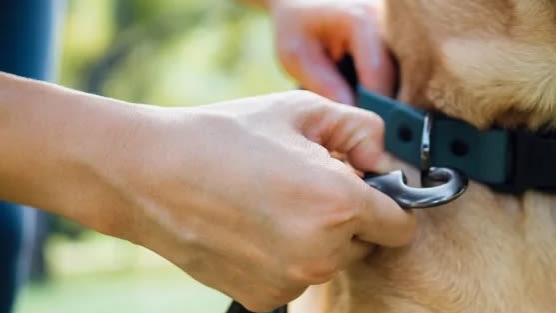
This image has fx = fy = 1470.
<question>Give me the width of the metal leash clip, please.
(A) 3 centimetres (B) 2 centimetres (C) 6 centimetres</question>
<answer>(A) 3 centimetres</answer>
